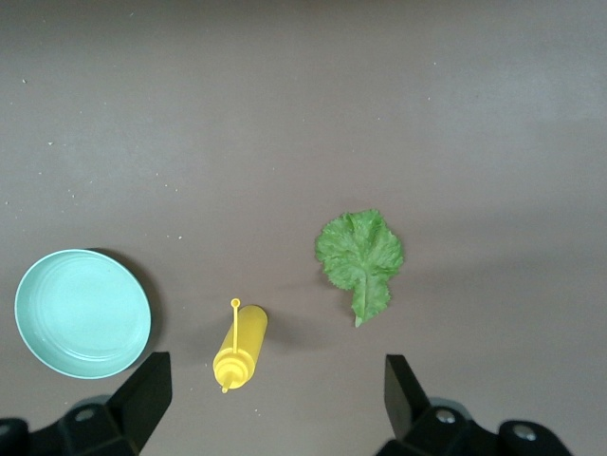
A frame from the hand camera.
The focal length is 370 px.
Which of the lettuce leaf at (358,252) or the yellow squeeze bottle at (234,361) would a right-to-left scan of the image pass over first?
the lettuce leaf
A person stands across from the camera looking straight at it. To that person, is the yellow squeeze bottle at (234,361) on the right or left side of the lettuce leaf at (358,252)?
right
